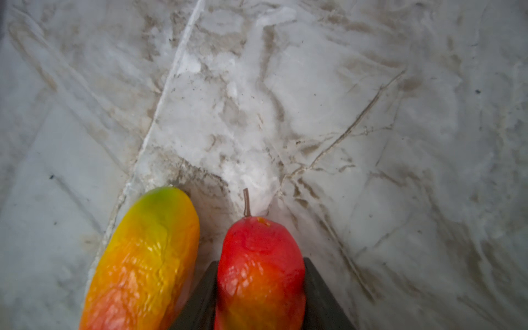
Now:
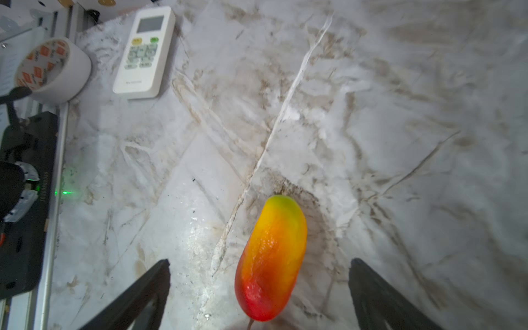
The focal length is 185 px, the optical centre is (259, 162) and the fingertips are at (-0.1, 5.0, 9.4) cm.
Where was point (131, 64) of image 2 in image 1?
out of view
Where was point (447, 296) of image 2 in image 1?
[382, 285]
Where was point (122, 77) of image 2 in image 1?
out of view
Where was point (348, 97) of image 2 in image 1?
[266, 34]
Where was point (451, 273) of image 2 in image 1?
[389, 256]
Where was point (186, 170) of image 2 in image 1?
[40, 163]
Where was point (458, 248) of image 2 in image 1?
[397, 224]
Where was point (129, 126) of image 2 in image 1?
out of view
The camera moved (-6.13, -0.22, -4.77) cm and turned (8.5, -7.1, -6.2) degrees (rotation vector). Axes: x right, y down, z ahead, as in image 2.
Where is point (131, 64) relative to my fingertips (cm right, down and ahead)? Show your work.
Same point in image 1: out of view, so can't triangulate
Depth ≈ 23.2 cm
Right of the camera ≈ -16.1 cm
Down from the camera ≈ -11.6 cm
From the fingertips = (right, down, depth) - fingertips = (-16.1, -11.6, 23.2) - (-0.1, 5.0, 9.4) = (-16.0, -16.6, 13.8) cm
If I closed now, would that point be between the fingertips? no
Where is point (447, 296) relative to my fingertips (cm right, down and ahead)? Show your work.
Same point in image 1: (382, 285)
Lens distortion: small
Corrected for the turn = (382, 285) rotated by (-8.5, 7.1, 6.2) degrees = (419, 364)
Disparity in y = 364 - 296 = 68 px
Pixels from centre = 364 - 162 = 202 px
Depth = (focal length * move down - pixels from centre * move ahead) / disparity = (185 * (-0.22) - 202 * (-4.77)) / 68 = (-40.7 - (-963.54)) / 68 = 922.84 / 68 = 13.6 cm
Right of the camera ≈ 13.8 cm
Down from the camera ≈ 9.2 cm
From the fingertips = (right, down, depth) - fingertips = (13.8, 9.2, 13.6) - (-0.1, 5.0, 9.4) = (13.9, 4.2, 4.2) cm
If I closed now, would that point be between the fingertips? no
